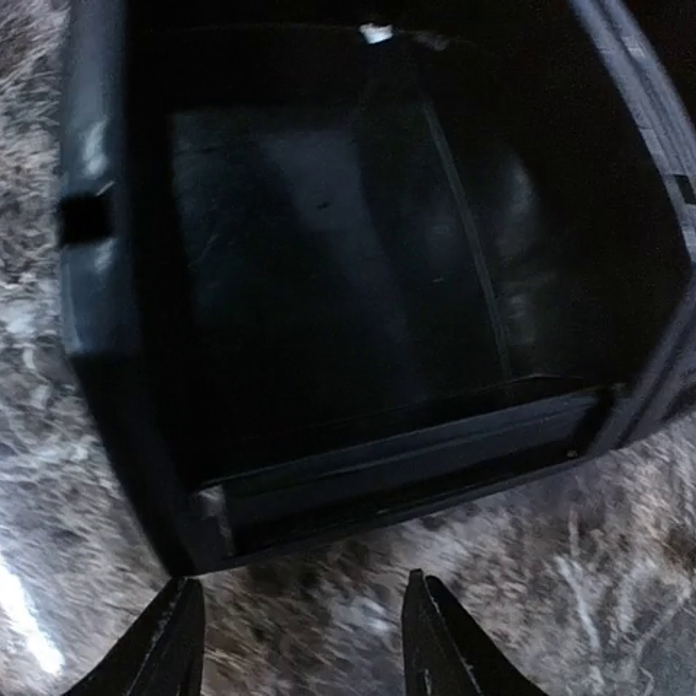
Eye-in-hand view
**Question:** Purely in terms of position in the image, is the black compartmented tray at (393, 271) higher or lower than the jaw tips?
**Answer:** higher

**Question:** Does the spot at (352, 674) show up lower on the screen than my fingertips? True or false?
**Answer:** true

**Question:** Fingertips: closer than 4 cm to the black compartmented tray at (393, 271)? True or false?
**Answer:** false

